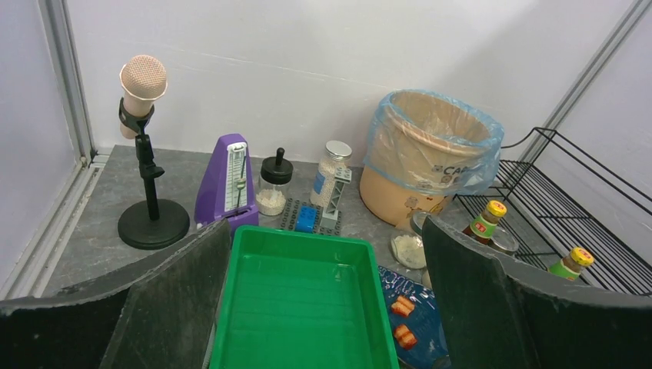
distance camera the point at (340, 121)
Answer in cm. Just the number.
83.6
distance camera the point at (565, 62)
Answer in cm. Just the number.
86.6
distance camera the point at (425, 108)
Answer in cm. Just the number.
80.7
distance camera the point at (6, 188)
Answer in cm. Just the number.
49.0
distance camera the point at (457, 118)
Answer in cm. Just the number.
78.3
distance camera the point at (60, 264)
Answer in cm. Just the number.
49.5
